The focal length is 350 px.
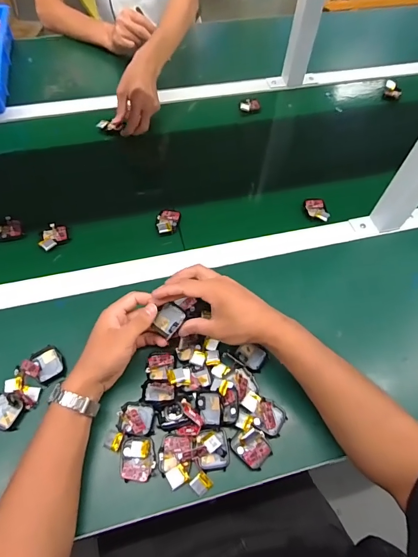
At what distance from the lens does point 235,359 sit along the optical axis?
18.47 inches

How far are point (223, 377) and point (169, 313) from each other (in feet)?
0.36

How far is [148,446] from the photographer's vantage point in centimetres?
41.7

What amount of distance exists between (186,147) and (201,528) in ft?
3.86

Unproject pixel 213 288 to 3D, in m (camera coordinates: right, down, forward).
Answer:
(0.005, 0.012, 0.411)

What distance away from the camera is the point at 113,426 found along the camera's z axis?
431 mm

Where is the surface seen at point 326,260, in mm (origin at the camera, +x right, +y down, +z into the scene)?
(177, -26, 532)

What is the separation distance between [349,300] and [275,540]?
38.5 centimetres

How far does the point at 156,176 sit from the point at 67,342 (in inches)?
26.84

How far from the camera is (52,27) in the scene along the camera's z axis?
855mm

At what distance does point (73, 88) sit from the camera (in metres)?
0.79

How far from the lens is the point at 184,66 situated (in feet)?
3.73

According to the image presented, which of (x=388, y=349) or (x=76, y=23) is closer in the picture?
(x=388, y=349)

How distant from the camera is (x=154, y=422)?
0.44 meters

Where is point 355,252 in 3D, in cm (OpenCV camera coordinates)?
(22.4, -3.9, 54.3)

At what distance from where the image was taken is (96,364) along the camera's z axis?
401mm

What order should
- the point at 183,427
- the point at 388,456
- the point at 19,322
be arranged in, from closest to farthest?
the point at 388,456
the point at 183,427
the point at 19,322

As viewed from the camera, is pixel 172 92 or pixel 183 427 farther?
pixel 172 92

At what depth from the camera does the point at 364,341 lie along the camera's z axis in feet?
1.69

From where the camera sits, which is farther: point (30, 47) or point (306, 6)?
point (30, 47)

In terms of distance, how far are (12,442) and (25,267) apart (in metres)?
0.26

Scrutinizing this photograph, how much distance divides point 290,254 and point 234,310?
18.1 centimetres

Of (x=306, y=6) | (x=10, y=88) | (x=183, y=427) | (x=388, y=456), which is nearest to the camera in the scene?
(x=388, y=456)
